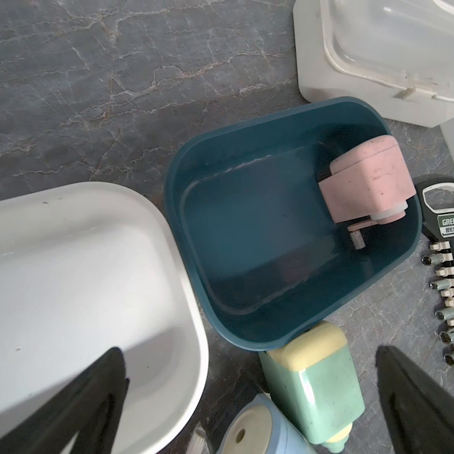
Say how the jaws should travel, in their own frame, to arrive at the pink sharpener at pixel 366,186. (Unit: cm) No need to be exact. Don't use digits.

Right by eleven centimetres, up by one centimetre, forward by sixteen centimetres

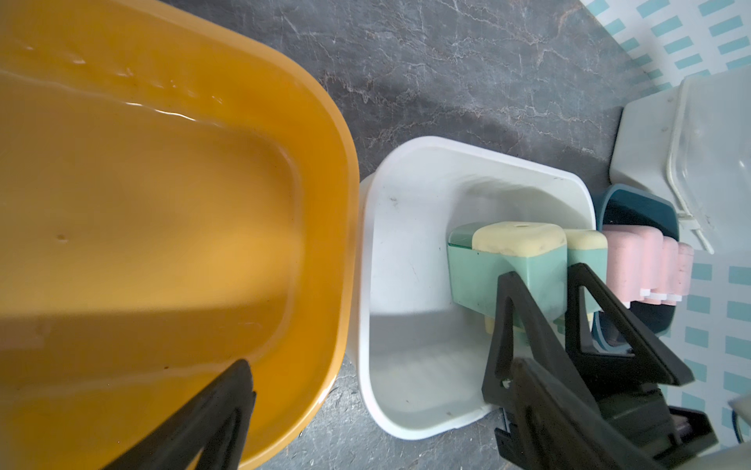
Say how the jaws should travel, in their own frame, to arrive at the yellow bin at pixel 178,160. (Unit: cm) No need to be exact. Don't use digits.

Left by eleven centimetres, up by five centimetres, forward by eight centimetres

